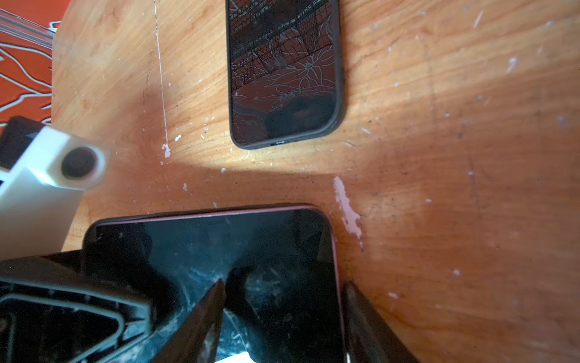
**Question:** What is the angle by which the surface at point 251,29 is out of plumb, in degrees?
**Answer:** 89 deg

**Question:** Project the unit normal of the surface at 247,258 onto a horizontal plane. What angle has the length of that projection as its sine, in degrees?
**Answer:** 16 deg

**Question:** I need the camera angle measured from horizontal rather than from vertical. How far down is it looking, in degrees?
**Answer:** 58 deg

